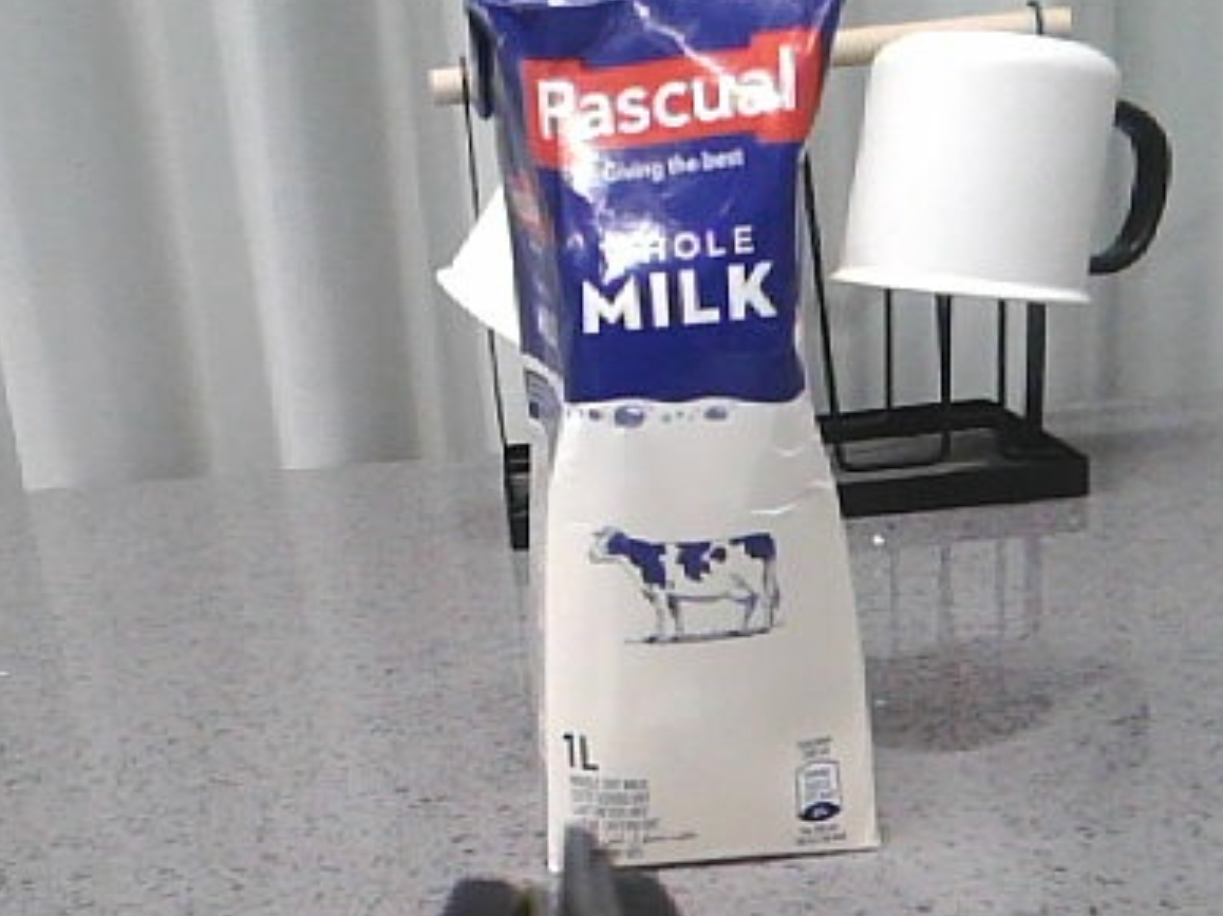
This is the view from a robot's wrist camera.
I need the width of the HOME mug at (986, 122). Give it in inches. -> 3.4
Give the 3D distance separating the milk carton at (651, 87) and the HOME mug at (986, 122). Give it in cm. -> 28.9
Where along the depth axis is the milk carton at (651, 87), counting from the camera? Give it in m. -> 0.291
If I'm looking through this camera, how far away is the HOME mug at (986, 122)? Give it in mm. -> 538
